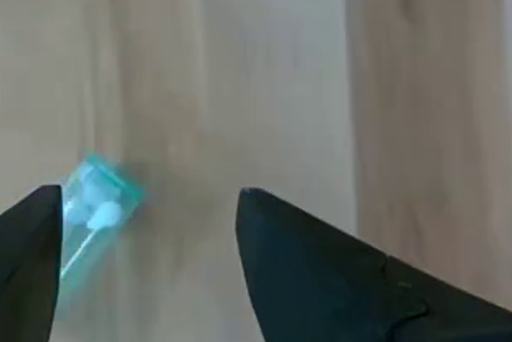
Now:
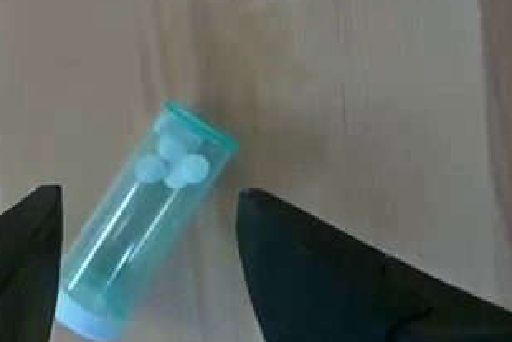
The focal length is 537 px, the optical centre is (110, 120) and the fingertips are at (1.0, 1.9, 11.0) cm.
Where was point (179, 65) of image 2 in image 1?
[107, 128]
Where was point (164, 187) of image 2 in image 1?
[85, 227]
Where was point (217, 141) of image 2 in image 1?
[129, 191]
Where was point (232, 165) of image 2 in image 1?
[140, 212]
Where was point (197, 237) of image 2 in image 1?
[111, 271]
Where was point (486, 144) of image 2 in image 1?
[351, 206]
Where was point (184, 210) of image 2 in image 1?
[97, 249]
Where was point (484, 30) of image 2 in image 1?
[349, 113]
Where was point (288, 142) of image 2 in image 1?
[188, 196]
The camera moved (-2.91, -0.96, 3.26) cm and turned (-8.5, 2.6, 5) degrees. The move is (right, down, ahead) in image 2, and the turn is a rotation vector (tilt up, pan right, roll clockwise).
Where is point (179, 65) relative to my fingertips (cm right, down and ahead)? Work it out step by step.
Same point in image 1: (107, 128)
Lens distortion: small
Corrected for the turn = (107, 128) rotated by (8.5, -2.6, -5) degrees = (80, 49)
Disparity in x = 80 - 179 = -99 px
Pixels from centre = 80 - 110 = -30 px
Depth = (focal length * move right - pixels from centre * move ahead) / disparity = (537 * (-2.91) - (-30) * 3.26) / (-99) = (-1562.67 - (-97.8)) / (-99) = -1464.87 / (-99) = 14.8 cm
Right of the camera = (x - centre x) * depth / focal length = (179 - 110) * 14.8 / 537 = 1.9 cm
Down from the camera = (y - centre y) * depth / focal length = (65 - 120) * 14.8 / 537 = -1.5 cm
Offset = (right, down, depth) - fingertips = (1.9, -1.5, 14.8) - (1.0, 1.9, 11.0) = (0.9, -3.4, 3.8) cm
If I closed now, would that point be between the fingertips? no
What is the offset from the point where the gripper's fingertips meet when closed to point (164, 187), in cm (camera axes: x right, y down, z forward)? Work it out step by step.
Same point in image 1: (85, 227)
Lens distortion: small
Corrected for the turn = (85, 227) rotated by (8.5, -2.6, -5) degrees = (67, 149)
Disparity in x = 67 - 164 = -97 px
Pixels from centre = 67 - 110 = -43 px
Depth = (focal length * move right - pixels from centre * move ahead) / disparity = (537 * (-2.91) - (-43) * 3.26) / (-97) = (-1562.67 - (-140.18)) / (-97) = -1422.49 / (-97) = 14.7 cm
Right of the camera = (x - centre x) * depth / focal length = (164 - 110) * 14.7 / 537 = 1.5 cm
Down from the camera = (y - centre y) * depth / focal length = (187 - 120) * 14.7 / 537 = 1.8 cm
Offset = (right, down, depth) - fingertips = (1.5, 1.8, 14.7) - (1.0, 1.9, 11.0) = (0.5, -0.1, 3.7) cm
If I closed now, would that point be between the fingertips? no
